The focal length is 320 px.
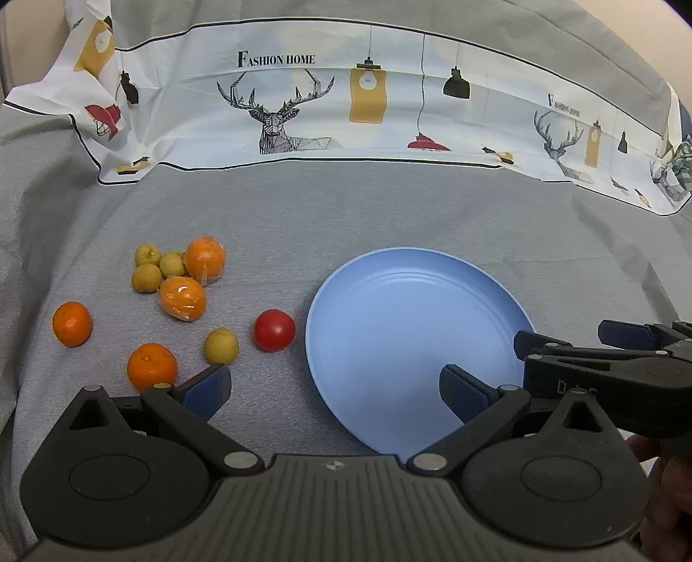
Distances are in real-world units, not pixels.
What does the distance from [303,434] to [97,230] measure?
0.32 meters

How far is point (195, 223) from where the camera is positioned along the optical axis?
12.67 inches

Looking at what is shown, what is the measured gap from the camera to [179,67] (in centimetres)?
37.7

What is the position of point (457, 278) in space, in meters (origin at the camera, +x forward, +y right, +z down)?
(0.293, 0.114, -0.011)

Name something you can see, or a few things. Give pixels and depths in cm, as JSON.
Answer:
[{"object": "blue plate", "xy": [415, 303], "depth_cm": 28.0}]

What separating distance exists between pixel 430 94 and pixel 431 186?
22.2cm

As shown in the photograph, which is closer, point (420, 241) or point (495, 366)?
point (495, 366)

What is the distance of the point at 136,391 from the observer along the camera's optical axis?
0.653ft

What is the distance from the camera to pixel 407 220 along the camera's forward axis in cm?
36.1

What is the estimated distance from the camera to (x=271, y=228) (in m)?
0.33

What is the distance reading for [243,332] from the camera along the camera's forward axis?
25.0 centimetres

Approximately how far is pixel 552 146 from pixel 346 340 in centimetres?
69.3

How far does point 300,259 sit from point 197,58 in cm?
39.5

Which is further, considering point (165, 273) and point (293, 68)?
point (293, 68)

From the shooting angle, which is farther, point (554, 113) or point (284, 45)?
point (554, 113)

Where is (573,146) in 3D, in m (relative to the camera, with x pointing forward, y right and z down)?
(0.570, 0.572, -0.350)

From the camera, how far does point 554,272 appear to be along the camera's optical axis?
0.34 m

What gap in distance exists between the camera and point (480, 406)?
0.321 ft
